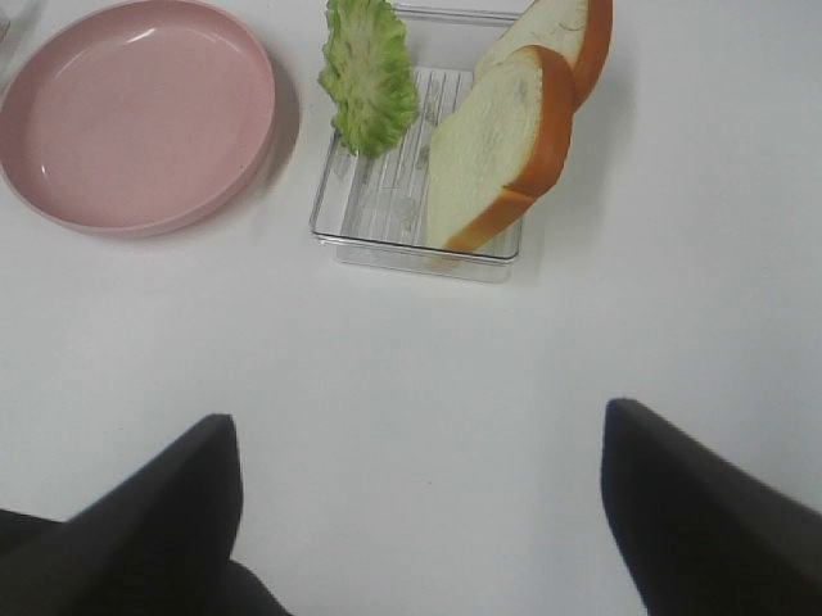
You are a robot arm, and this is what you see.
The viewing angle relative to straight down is 20 deg.
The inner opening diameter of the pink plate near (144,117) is 0.190 m.
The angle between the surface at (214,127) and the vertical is 89 deg.
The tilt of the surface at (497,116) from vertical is 31 deg.
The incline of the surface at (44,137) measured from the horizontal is 22 deg.
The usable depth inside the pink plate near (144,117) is 0.024 m.
